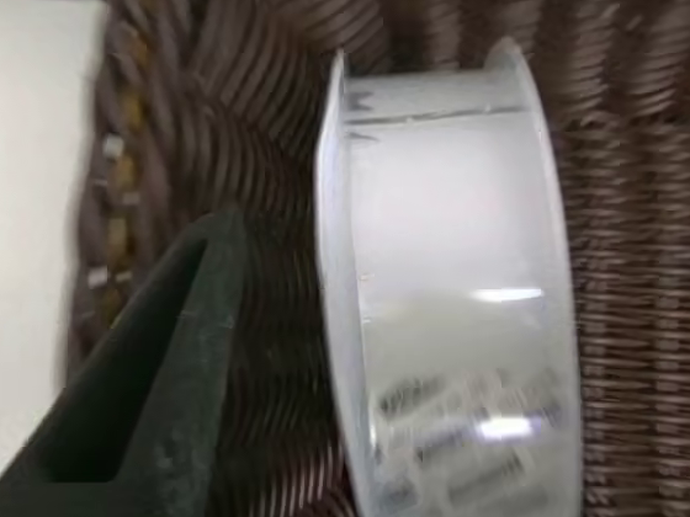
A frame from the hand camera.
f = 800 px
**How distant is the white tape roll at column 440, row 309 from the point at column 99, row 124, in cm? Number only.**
7.1

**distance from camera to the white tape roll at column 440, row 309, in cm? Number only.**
12.5

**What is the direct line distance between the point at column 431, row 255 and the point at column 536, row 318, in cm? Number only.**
1.9

